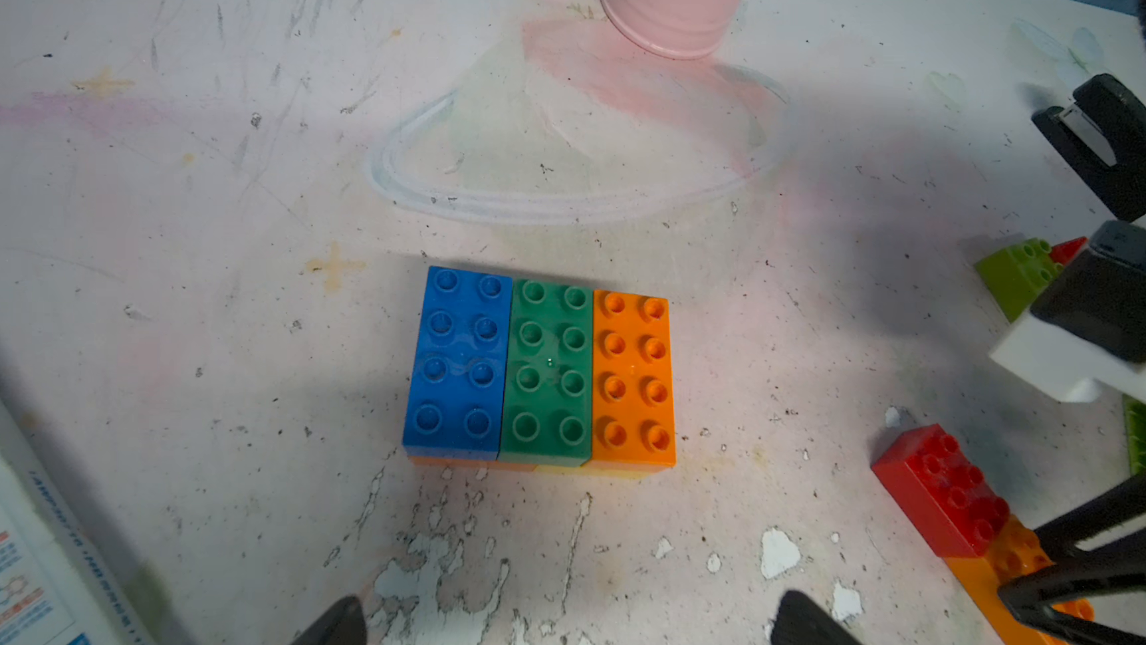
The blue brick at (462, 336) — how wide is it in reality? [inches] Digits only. 1.2
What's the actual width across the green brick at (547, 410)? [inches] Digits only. 1.2
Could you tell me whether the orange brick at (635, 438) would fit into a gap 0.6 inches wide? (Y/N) N
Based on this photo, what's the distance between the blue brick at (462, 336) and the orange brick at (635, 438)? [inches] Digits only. 2.8
